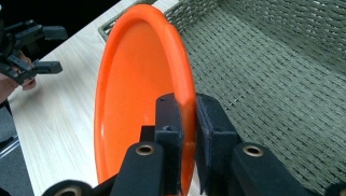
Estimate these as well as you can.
The depth of the surface at (330, 170) is 285 millimetres.
The depth of the orange plate at (141, 99) is 194 millimetres.
The depth of the surface at (268, 27) is 418 millimetres.
